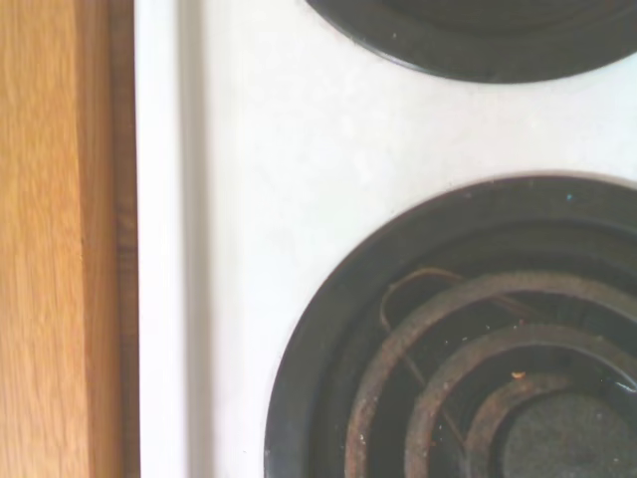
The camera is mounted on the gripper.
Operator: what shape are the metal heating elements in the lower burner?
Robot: curved, concentric rings
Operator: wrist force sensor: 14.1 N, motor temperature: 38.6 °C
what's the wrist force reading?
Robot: 14.1 N
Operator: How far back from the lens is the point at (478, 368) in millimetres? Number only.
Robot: 204
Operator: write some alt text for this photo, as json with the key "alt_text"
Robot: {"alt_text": "close-up from above of a white stovetop with dark round burners, next to a strip of wood"}
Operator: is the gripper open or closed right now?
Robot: can't tell, since no gripper is visible in the photo.
